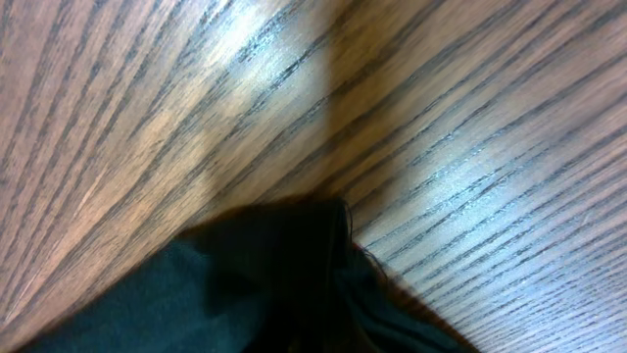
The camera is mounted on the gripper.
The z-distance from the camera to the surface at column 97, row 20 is 3 inches.
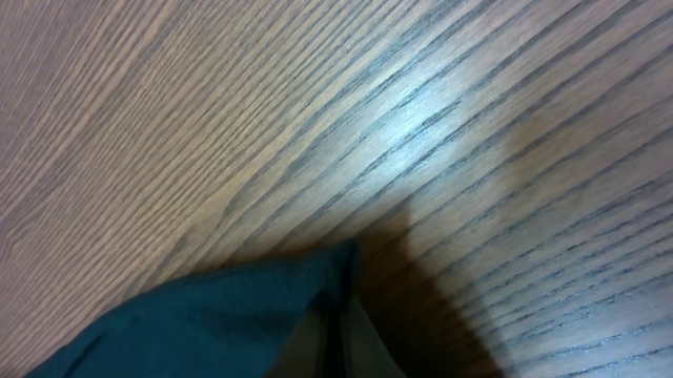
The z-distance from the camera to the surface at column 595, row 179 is 4 inches.
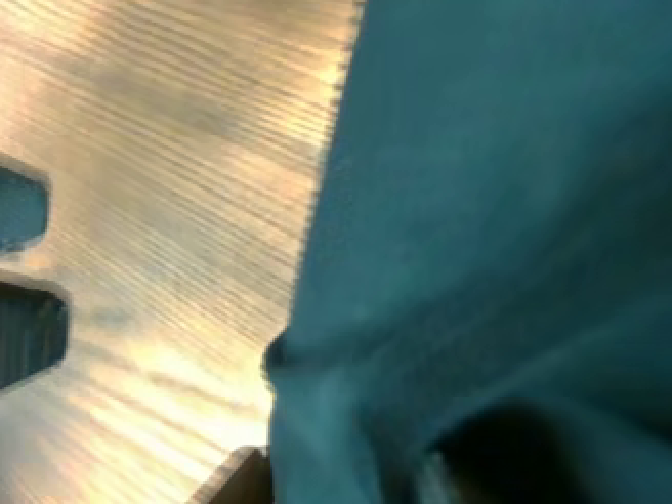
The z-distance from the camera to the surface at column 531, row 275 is 6 inches.
